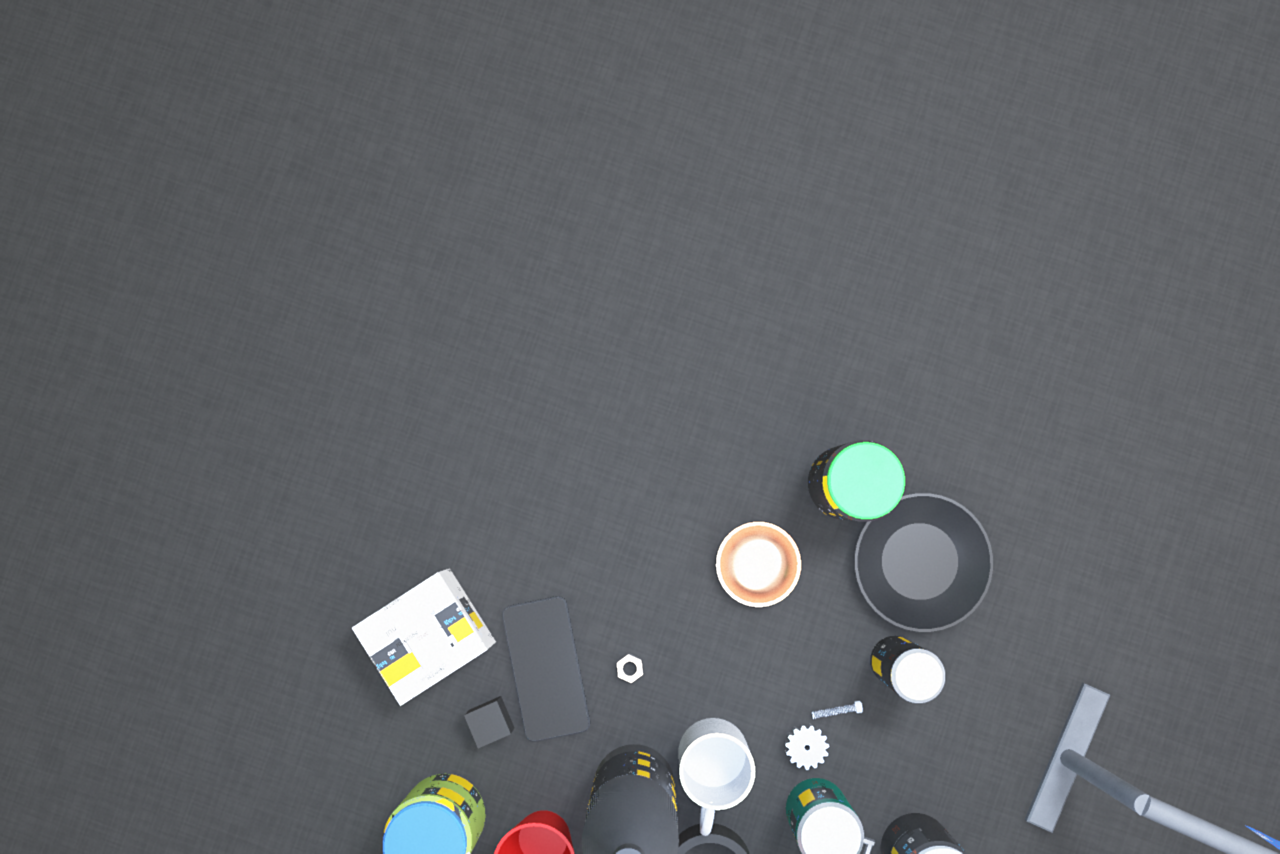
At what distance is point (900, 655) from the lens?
1276 mm

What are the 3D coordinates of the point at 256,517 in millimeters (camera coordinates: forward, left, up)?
(1421, 422, -100)

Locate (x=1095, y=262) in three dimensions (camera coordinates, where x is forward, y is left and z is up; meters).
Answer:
(1.426, -0.503, 0.182)

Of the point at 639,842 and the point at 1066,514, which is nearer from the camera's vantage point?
the point at 639,842

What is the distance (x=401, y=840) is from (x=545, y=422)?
0.458 m

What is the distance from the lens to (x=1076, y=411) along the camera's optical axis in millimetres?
1417

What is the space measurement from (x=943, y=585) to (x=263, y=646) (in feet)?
2.445

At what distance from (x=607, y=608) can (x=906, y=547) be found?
0.333 metres

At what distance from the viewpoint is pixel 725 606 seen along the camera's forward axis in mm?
1409

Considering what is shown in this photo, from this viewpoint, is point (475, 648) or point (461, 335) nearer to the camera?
point (475, 648)

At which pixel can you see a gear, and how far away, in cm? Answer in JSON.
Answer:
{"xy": [809, 751], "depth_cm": 137.8}

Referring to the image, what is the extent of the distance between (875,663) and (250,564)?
68.6cm

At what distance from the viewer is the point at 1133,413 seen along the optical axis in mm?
1416

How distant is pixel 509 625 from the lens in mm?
1403

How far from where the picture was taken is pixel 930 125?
4.715ft

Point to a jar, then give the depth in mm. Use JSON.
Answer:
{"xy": [856, 481], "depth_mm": 1264}

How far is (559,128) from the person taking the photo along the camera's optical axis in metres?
1.442

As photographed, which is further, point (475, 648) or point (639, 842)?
point (475, 648)

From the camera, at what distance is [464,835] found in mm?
1273
